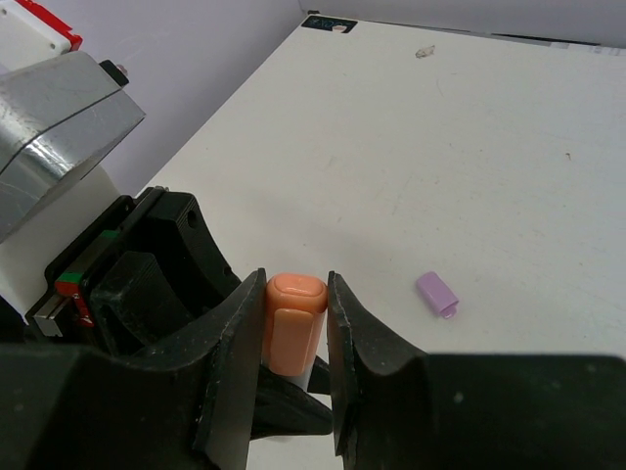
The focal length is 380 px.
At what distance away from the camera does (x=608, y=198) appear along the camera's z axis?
1.223 feet

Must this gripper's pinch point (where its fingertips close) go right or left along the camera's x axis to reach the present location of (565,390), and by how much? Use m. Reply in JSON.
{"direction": "right", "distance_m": 0.027}

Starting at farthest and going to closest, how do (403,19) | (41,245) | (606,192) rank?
(403,19)
(606,192)
(41,245)

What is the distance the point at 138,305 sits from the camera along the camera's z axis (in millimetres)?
120

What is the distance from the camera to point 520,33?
0.546 m

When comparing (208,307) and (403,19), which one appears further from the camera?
(403,19)

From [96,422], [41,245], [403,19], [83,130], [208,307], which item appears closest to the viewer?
[96,422]

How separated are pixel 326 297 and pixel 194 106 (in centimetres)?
61.9

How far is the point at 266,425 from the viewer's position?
171 mm

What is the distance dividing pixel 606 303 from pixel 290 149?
1.300ft

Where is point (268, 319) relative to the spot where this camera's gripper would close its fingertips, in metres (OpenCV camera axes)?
(-0.010, 0.011, -0.013)

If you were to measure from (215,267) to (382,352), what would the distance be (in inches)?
4.17

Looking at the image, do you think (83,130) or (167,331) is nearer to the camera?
(83,130)

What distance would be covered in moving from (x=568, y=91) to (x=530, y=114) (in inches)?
2.10

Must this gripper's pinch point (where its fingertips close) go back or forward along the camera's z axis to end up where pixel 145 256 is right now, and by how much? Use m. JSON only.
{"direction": "back", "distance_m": 0.021}

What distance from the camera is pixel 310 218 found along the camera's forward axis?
46.6cm

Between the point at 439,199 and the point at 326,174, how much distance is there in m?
0.146

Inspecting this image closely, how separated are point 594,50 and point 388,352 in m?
0.576

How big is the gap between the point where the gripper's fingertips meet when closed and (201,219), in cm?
5.0

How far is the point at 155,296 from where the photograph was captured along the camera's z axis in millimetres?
128

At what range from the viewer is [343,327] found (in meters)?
0.092

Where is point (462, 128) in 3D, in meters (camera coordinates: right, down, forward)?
(0.182, -0.137, 0.467)

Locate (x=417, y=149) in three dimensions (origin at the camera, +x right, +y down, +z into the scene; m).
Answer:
(0.128, -0.112, 0.471)

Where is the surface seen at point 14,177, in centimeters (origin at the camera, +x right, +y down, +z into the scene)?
(-6.8, -1.4, 8.6)

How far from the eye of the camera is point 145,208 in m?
0.147

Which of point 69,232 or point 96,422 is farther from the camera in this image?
point 69,232

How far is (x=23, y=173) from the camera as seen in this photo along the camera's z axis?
0.085 metres
